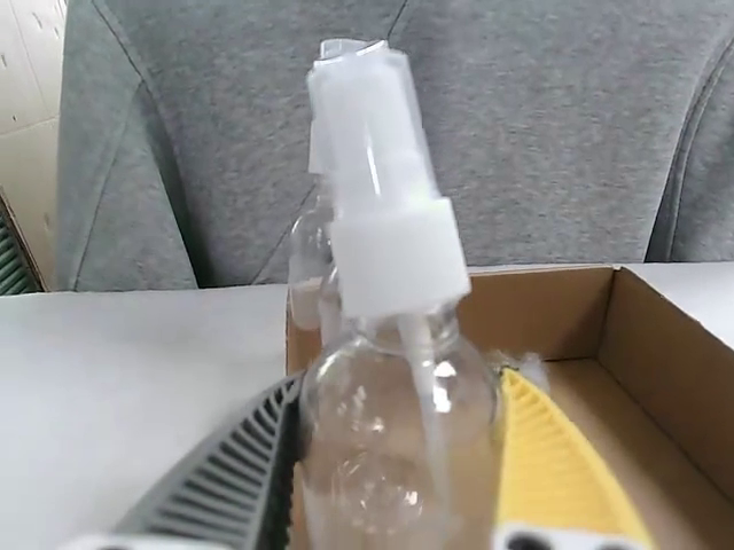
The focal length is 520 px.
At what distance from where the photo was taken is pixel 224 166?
31.8cm

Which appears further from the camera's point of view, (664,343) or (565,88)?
(565,88)

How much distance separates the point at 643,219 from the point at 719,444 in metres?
0.200

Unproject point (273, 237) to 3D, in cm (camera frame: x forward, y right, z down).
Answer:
(33.8, -6.2, -2.6)

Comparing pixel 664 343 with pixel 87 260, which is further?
pixel 87 260

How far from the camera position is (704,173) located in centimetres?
37.2

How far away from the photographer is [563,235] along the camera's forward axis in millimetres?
354

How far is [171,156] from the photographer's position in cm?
32.7

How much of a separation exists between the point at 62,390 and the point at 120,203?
12.2cm

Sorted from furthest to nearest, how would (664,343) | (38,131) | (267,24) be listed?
(38,131)
(267,24)
(664,343)

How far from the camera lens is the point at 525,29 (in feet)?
0.929

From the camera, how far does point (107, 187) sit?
12.48 inches

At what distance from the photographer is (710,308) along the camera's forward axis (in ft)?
1.066

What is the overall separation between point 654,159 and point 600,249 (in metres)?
0.067

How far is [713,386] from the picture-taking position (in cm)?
19.5

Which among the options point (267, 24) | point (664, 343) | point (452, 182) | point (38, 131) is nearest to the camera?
point (664, 343)

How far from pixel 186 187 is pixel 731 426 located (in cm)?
31.2

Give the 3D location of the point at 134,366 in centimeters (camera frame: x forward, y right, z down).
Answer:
(26.9, -12.1, 4.6)

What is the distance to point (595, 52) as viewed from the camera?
11.56 inches

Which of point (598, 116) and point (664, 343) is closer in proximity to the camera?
point (664, 343)

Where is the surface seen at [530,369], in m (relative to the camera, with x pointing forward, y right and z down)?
(0.257, 0.080, 0.046)

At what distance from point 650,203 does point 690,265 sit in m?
0.070
